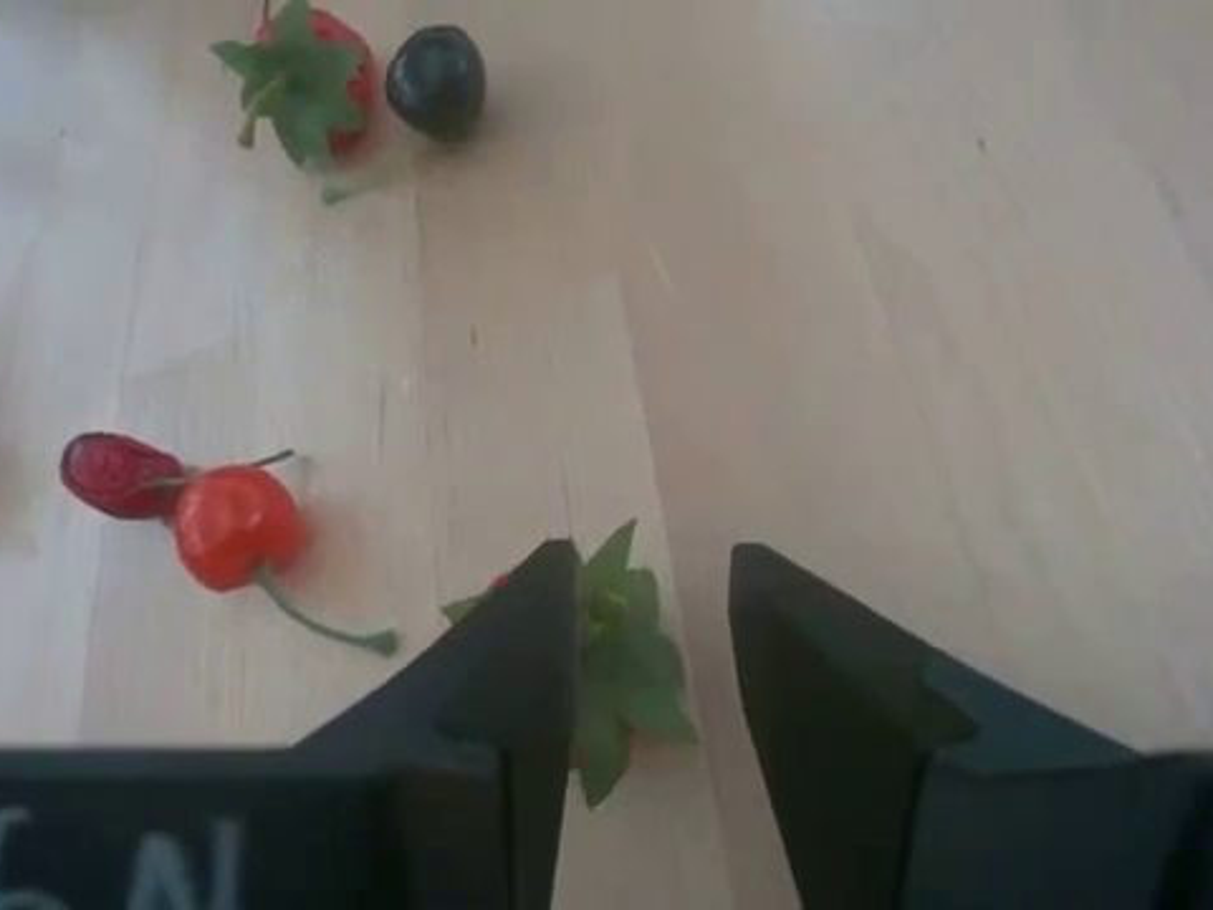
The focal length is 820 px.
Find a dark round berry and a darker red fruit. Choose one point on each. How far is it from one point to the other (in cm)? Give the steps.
Dark round berry: pixel (433, 79), depth ≈ 18.6 cm
Darker red fruit: pixel (109, 473), depth ≈ 17.9 cm
Offset across the image ≈ 11.4 cm
Depth offset = 18.6 − 17.9 = 0.7 cm
Total distance = √(offset across the image² + depth offset²) = √(11.4² + 0.7²) = 11.4 cm
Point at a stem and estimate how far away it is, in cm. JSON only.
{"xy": [296, 610], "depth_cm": 16.9}
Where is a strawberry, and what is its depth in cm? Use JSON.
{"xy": [307, 72], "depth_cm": 19.9}
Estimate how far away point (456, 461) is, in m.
0.167
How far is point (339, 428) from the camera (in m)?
0.182
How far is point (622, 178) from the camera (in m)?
0.177
